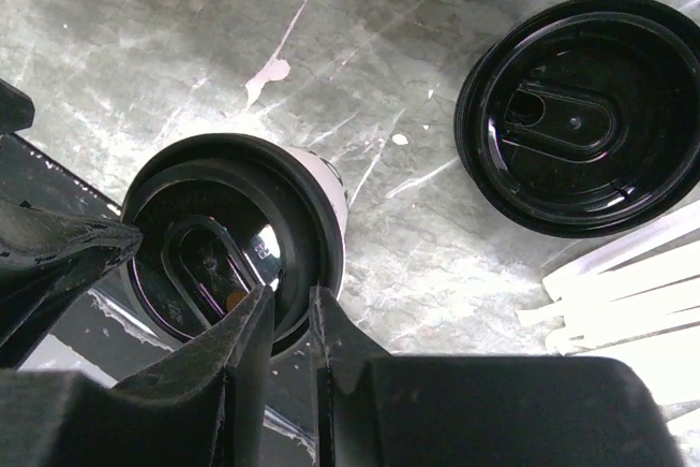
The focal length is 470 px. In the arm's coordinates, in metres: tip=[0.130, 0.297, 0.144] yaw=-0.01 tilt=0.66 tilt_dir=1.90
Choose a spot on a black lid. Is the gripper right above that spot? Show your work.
Black lid: at (593, 107)
Where the gripper would land: (296, 289)
Offset right in the image ≈ 0.102 m
Offset up in the image ≈ 0.060 m
Image right, in the arm's axes = (cos(yaw), sin(yaw)) = (cos(-0.01), sin(-0.01)) = (1.000, -0.010)
Image up, in the arm's axes = (-sin(yaw), cos(yaw)) = (0.010, 1.000)
Move = offset right × image right + offset up × image up = 0.102 × (1.000, -0.010) + 0.060 × (0.010, 1.000) = (0.103, 0.059) m
Goal = tip + move = (0.130, 0.297) + (0.103, 0.059) = (0.233, 0.356) m
Length of the move = √(0.103² + 0.059²) = 0.119 m
Lined up (within 0.02 m)? 0.119 ≥ 0.02, so no
